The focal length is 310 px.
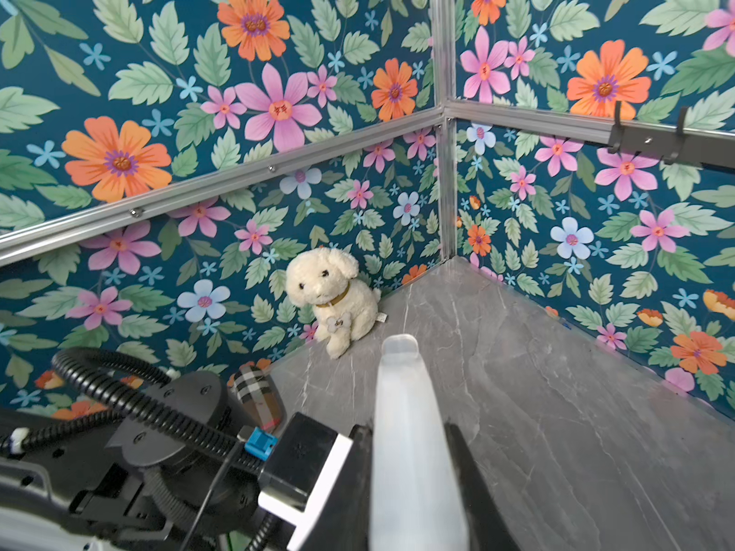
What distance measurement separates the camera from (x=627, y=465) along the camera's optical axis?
44.4 centimetres

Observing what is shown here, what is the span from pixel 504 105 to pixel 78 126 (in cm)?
68.8

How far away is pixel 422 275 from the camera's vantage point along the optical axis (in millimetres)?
879

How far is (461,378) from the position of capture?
612 mm

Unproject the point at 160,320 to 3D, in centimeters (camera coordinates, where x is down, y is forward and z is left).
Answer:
(7.8, 62.6, 38.2)

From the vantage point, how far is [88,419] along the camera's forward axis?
0.259 metres

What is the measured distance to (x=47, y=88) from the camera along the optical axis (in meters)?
0.428

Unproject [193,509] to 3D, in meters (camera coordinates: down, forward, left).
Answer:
(0.138, 0.212, 0.108)

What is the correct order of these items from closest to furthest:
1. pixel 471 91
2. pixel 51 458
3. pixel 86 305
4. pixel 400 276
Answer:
pixel 51 458 < pixel 86 305 < pixel 471 91 < pixel 400 276

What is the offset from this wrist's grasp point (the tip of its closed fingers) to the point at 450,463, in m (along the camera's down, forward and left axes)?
(-0.003, -0.016, -0.011)

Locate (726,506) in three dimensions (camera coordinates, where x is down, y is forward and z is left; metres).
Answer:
(0.301, 0.383, -0.497)

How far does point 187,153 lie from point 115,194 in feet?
0.378

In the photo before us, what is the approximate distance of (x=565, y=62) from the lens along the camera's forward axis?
18.55 inches

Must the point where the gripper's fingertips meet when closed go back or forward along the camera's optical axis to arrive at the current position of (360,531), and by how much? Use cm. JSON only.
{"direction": "back", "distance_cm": 2.7}

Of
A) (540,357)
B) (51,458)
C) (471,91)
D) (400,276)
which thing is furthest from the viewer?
(400,276)

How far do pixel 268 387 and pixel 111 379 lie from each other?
516mm

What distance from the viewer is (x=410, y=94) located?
67.4 cm

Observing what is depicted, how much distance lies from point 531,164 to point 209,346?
76.4 centimetres

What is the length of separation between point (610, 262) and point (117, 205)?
827 mm

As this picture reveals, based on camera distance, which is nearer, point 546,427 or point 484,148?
point 546,427

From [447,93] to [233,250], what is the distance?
0.567 meters

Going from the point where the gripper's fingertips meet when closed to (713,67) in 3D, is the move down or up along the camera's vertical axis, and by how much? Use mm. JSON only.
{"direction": "up", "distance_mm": 289}

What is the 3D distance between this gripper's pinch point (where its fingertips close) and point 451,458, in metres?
0.019

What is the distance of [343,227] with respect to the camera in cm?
74.3

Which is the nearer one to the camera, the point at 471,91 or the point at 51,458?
the point at 51,458

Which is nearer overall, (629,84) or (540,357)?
(629,84)

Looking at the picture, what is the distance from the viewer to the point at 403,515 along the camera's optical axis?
6.8 centimetres
